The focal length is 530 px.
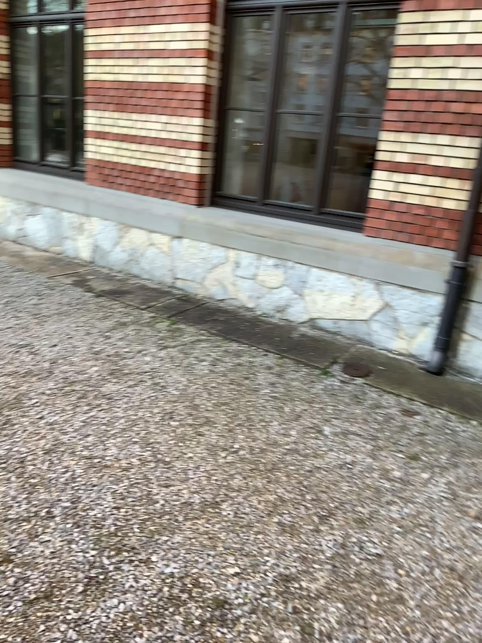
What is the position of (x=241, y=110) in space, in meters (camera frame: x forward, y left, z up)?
(4.81, -0.01, 1.85)

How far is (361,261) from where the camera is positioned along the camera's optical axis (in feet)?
13.7

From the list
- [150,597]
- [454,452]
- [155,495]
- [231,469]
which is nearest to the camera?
[150,597]

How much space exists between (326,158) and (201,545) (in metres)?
3.42

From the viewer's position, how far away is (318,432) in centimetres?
297

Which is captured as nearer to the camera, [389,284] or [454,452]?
[454,452]

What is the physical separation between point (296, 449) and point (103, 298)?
2.71m

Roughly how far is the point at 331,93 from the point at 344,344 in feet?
6.76

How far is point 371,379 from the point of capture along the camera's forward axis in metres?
3.70

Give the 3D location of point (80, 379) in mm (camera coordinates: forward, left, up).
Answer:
(3316, 999, -405)

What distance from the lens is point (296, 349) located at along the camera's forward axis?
4.05 metres

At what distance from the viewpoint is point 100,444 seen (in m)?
2.66

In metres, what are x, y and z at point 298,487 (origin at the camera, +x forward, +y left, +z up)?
(2.48, -0.27, -0.81)

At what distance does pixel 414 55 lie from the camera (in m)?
3.71

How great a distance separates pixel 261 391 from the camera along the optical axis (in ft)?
11.1

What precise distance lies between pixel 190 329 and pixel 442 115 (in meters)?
2.43

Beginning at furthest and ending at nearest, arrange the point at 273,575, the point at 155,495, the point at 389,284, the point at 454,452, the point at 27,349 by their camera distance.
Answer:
1. the point at 389,284
2. the point at 27,349
3. the point at 454,452
4. the point at 155,495
5. the point at 273,575

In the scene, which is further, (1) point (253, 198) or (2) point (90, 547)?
(1) point (253, 198)

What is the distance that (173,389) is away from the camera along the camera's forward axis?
331 centimetres

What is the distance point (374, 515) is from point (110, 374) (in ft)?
6.10

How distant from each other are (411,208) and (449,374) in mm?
1240

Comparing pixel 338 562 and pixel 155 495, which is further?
pixel 155 495

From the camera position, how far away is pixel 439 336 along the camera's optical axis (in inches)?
152
